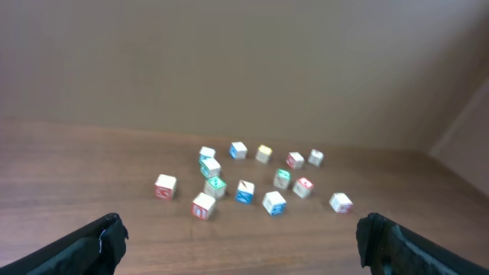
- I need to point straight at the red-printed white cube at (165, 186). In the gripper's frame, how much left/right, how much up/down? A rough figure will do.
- The gripper should go 6 in left and 8 in down.
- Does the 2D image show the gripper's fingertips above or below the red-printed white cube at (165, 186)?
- The gripper's fingertips appear below the red-printed white cube at (165, 186) in the 2D image.
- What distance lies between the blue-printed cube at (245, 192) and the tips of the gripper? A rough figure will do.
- 16 in, roughly.
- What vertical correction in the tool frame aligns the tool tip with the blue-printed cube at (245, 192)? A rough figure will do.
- The up/down offset of the blue-printed cube at (245, 192) from the tool axis, in gripper coordinates, is 9 in down.
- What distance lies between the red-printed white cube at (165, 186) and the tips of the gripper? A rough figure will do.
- 15 in, roughly.
